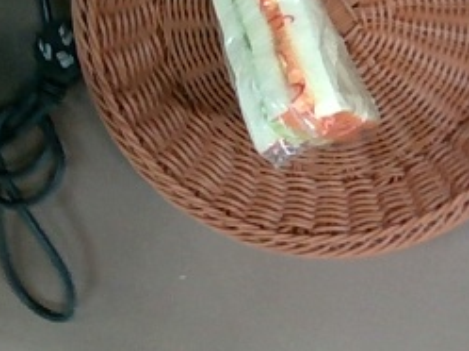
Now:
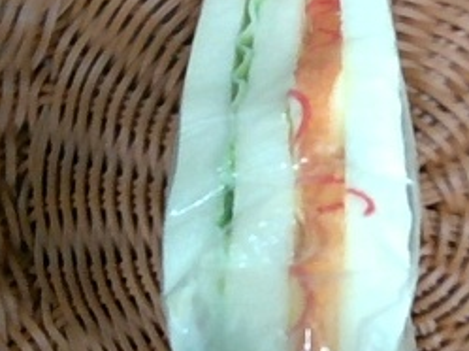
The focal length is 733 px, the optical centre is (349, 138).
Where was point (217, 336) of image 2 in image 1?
[262, 74]
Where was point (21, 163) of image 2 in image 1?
[163, 44]
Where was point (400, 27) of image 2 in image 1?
out of view
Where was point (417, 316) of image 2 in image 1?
[368, 60]
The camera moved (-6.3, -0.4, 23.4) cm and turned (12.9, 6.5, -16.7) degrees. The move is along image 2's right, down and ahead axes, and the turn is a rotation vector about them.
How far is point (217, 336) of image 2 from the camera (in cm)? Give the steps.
Match in image 1: (262, 74)
Lens distortion: small
Corrected for the turn = (262, 74) rotated by (-12.9, -6.5, 16.7) degrees = (175, 203)
Parallax in y = 203 - 336 = -133 px
Pixels from centre = 203 - 138 = 65 px
Depth = (focal length * move down - pixels from centre * move ahead) / parallax = (733 * (-0.4) - 65 * 23.4) / (-133) = (-293.2 - 1521) / (-133) = -1814.2 / (-133) = 13.6 cm
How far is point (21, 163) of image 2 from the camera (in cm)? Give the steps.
Match in image 1: (163, 44)
Lens distortion: small
Corrected for the turn = (163, 44) rotated by (-12.9, -6.5, 16.7) degrees = (87, 144)
Parallax in x = 87 - 21 = 66 px
Pixels from centre = 87 - 349 = -262 px
Depth = (focal length * move right - pixels from centre * move ahead) / parallax = (733 * (-6.3) - (-262) * 23.4) / 66 = (-4617.9 - (-6130.8)) / 66 = 1512.9 / 66 = 22.9 cm
